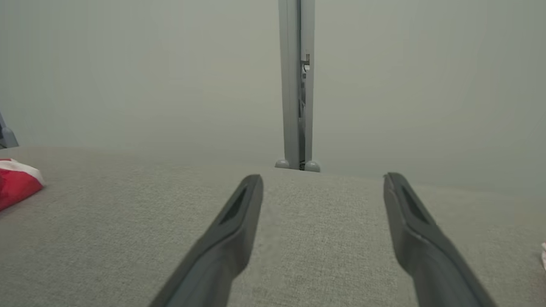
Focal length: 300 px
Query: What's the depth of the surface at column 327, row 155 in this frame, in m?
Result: The surface at column 327, row 155 sits about 0.745 m away.
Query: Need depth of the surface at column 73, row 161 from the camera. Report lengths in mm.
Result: The camera is 519 mm from the surface at column 73, row 161.
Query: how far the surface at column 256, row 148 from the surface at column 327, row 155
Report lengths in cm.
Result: Approximately 18.5 cm.
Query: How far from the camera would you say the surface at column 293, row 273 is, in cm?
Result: The depth is 25.9 cm.
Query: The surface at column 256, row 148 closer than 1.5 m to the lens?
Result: yep
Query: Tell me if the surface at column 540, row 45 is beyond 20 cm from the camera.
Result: yep
